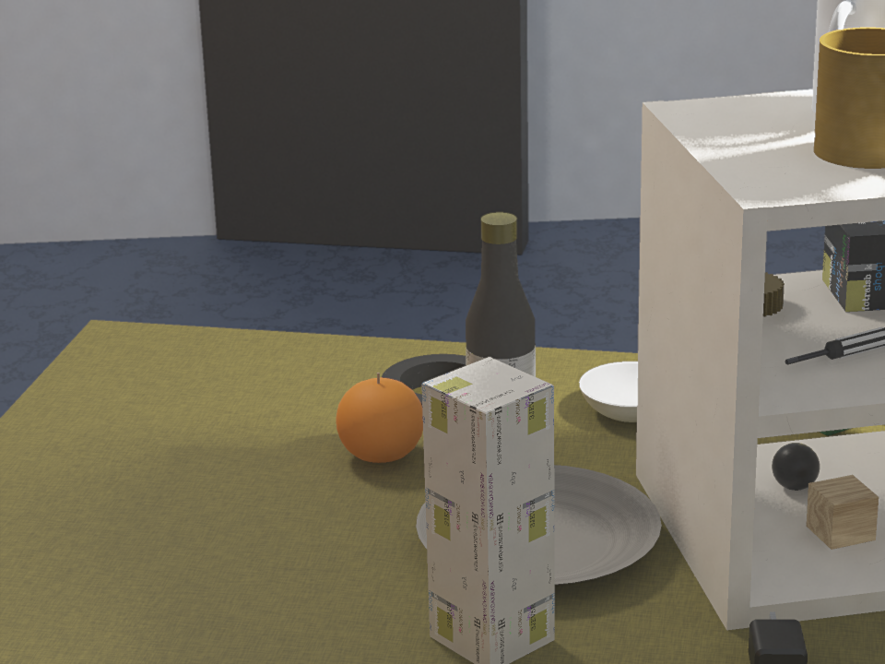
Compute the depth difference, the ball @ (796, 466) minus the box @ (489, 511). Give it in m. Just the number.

0.24

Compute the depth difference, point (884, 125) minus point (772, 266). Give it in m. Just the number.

-3.26

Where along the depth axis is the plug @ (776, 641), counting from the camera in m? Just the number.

1.40

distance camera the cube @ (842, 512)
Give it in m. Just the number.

1.53

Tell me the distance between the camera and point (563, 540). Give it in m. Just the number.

1.59

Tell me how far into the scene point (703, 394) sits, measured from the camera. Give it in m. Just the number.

1.47

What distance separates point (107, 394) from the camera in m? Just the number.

1.88

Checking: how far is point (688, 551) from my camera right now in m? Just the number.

1.56

